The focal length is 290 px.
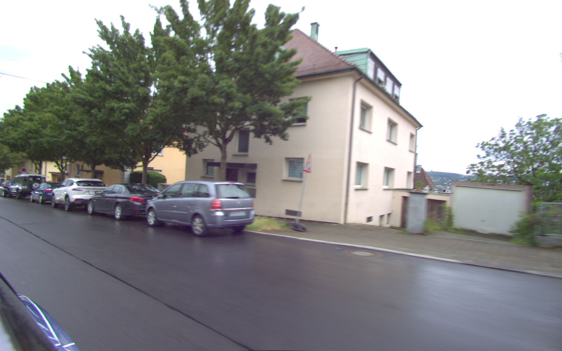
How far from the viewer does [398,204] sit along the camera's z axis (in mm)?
19009

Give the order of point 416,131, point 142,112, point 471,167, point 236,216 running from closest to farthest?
point 236,216 → point 142,112 → point 416,131 → point 471,167

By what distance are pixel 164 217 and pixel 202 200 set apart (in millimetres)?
2044

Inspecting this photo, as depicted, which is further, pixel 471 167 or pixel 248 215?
pixel 471 167

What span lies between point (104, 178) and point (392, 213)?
85.0ft

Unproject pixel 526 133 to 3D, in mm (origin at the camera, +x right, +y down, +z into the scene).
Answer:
(27372, -4403, 31969)

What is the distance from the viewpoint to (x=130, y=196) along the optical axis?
11207 mm

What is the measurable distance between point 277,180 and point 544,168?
102 feet

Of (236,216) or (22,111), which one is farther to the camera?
(22,111)

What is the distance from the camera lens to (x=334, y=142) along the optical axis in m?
13.0

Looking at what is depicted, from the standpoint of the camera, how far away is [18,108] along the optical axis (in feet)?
96.1

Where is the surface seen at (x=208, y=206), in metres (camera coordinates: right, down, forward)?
(-1.89, 0.86, 8.10)

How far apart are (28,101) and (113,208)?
20.5 m

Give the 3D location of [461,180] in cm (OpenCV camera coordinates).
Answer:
(918, 31, 1450)

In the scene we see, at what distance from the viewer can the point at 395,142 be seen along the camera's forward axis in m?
19.3

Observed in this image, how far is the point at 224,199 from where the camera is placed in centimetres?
813

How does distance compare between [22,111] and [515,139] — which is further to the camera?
[515,139]

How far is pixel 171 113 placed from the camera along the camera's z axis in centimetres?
1105

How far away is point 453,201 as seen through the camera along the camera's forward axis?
14655mm

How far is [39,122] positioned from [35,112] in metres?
3.88

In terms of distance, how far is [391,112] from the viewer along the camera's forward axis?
18.0 m

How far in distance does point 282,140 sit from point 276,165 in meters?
1.29

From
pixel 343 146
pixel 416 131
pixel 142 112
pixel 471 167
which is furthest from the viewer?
pixel 471 167
